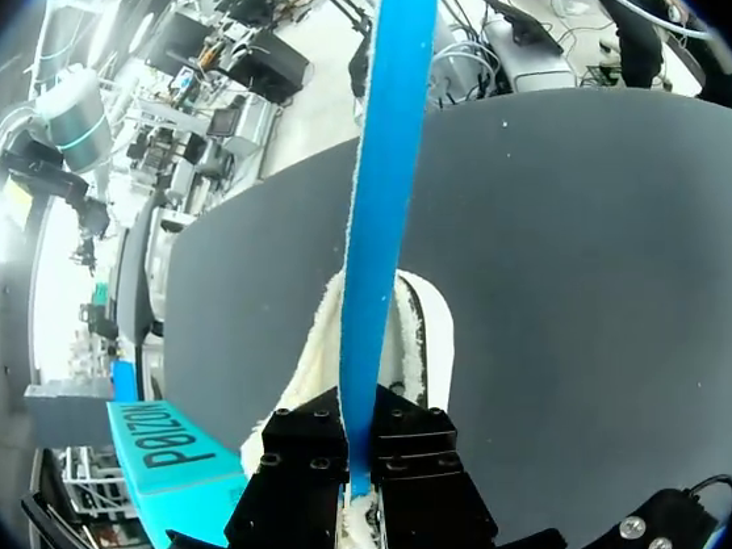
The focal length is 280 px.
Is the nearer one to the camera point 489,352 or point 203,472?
point 489,352

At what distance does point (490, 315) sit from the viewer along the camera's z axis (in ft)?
0.52

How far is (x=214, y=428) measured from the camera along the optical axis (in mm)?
321

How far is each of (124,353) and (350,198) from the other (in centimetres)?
170.4

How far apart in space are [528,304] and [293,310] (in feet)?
0.65

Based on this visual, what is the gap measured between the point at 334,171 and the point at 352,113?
133.1 centimetres

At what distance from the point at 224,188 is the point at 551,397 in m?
2.27

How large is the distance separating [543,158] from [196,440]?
0.52 metres

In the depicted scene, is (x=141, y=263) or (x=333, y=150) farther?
(x=141, y=263)

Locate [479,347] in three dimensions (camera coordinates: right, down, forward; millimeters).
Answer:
(70, 44, 158)

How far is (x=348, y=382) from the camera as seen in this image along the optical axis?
63mm

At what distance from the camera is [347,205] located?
0.24 m

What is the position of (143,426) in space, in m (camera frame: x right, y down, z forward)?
(-0.370, 0.248, 0.298)

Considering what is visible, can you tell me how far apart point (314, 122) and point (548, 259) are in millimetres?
1707

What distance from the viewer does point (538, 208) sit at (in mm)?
149

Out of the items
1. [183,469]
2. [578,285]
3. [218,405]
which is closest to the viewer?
[578,285]

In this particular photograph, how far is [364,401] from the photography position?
0.218 ft

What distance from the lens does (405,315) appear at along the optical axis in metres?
0.14

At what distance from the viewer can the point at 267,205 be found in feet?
1.03

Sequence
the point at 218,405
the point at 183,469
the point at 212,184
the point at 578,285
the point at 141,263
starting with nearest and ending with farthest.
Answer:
the point at 578,285 → the point at 183,469 → the point at 218,405 → the point at 141,263 → the point at 212,184

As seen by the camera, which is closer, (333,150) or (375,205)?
(375,205)

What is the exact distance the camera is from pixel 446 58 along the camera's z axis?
700mm

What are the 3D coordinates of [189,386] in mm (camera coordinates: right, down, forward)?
(-307, 193, 384)
